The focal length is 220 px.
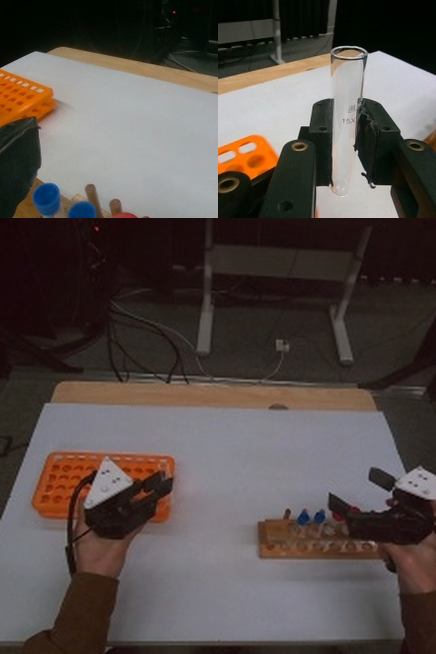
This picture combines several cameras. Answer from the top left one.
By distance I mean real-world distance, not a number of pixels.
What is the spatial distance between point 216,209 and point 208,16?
5.216 feet

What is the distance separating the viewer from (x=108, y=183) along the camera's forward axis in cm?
28.5

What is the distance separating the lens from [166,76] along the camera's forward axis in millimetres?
520

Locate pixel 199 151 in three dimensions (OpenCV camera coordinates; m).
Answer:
(0.128, 0.060, 0.304)

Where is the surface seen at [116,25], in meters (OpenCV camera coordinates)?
(0.059, -0.611, 1.619)

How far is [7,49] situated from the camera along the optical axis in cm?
130.0

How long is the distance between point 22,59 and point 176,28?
5.695 ft

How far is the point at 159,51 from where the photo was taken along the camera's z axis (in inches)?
73.52

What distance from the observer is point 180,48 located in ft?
6.91

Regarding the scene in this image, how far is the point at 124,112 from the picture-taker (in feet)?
1.31

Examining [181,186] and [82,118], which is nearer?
[181,186]

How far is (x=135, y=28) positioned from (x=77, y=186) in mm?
1471

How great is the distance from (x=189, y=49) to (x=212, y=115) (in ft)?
6.19

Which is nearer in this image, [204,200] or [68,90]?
[204,200]

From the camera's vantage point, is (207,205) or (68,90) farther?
(68,90)

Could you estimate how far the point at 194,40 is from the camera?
6.135 feet

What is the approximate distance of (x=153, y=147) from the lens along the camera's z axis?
0.32 m

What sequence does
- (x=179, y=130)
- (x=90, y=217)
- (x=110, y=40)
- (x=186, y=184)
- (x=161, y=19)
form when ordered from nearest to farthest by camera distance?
(x=90, y=217) → (x=186, y=184) → (x=179, y=130) → (x=110, y=40) → (x=161, y=19)

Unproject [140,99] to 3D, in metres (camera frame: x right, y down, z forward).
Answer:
(0.061, -0.019, 0.426)

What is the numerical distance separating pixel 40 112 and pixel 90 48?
4.828 ft

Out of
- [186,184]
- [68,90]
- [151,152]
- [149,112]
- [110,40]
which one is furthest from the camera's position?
[110,40]

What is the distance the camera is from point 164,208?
24.7 cm

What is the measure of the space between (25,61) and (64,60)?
0.12 m
